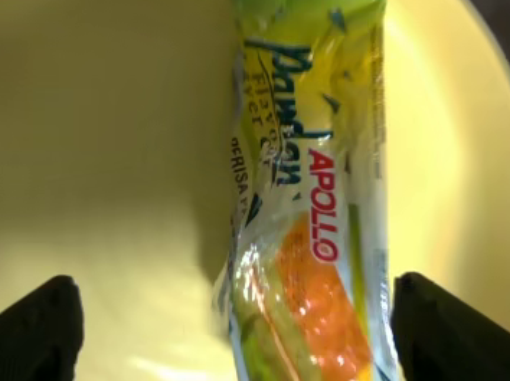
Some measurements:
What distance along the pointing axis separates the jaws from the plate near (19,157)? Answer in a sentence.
The along-axis distance from the fingertips to the plate near (19,157) works out to 3.8 centimetres.
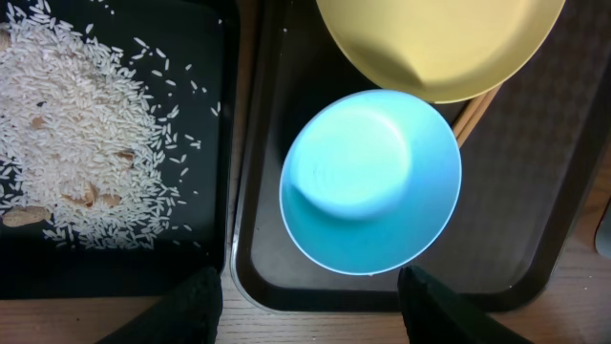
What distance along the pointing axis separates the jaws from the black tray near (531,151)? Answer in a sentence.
The along-axis distance from the fingertips to the black tray near (531,151) works out to 17.8 centimetres.
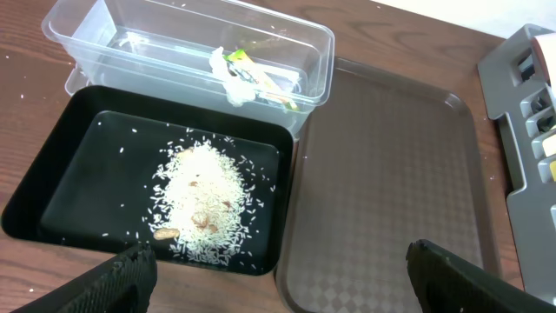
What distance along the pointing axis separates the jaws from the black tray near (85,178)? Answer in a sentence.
The along-axis distance from the fingertips to the black tray near (85,178) works out to 21.4 centimetres.
